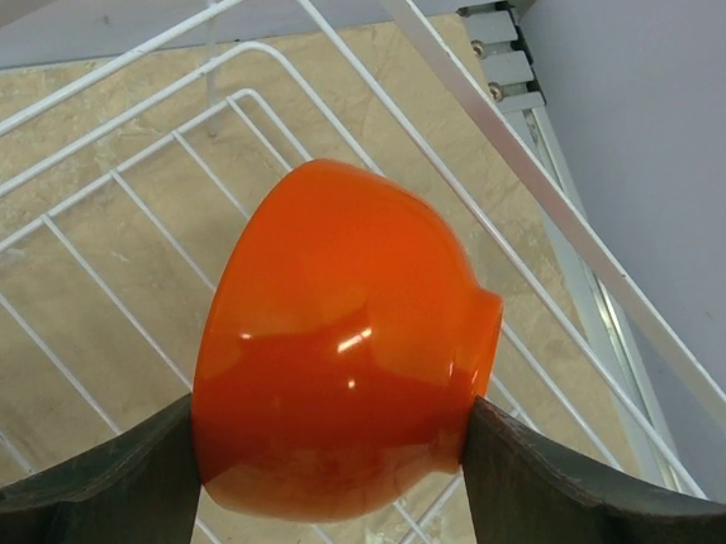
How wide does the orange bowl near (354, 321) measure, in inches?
2.5 in

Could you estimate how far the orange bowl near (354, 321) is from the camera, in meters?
0.119 m

